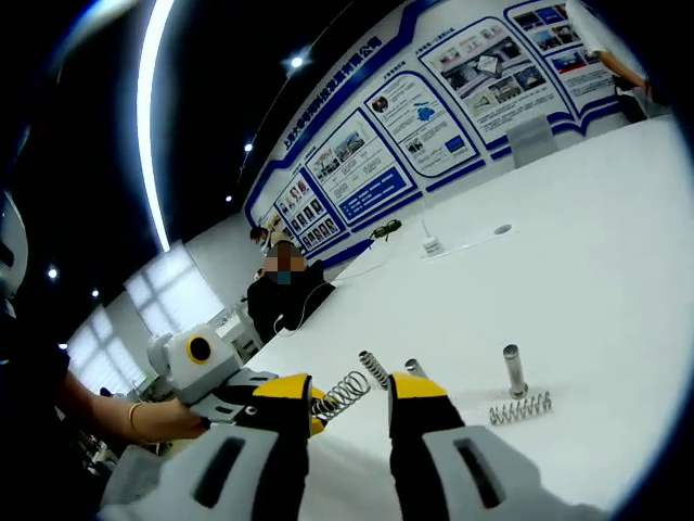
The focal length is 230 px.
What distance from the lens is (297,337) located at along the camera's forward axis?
1.970 ft

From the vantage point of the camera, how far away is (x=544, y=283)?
20.4cm

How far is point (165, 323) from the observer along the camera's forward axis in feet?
10.538

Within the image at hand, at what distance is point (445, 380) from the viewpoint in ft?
0.662

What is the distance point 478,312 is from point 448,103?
207.7cm

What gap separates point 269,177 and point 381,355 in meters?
3.832

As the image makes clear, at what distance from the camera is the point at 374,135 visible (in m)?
2.108

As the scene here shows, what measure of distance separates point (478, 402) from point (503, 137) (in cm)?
212.7

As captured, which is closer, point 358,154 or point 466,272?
point 466,272

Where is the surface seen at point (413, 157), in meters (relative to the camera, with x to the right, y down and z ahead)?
(0.629, -1.106, 2.039)

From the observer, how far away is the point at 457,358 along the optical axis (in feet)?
0.714

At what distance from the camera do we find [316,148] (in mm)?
2617

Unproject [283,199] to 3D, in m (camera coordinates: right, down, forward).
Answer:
(-1.120, -1.150, 3.564)

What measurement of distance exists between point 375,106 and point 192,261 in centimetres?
426.3

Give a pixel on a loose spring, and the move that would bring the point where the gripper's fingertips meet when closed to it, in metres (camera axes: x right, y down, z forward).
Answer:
[521,408], offset (0.129, 0.048, -0.010)

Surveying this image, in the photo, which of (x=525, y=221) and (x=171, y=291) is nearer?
(x=525, y=221)

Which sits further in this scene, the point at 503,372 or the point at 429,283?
the point at 429,283

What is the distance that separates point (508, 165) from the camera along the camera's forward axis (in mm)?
1523
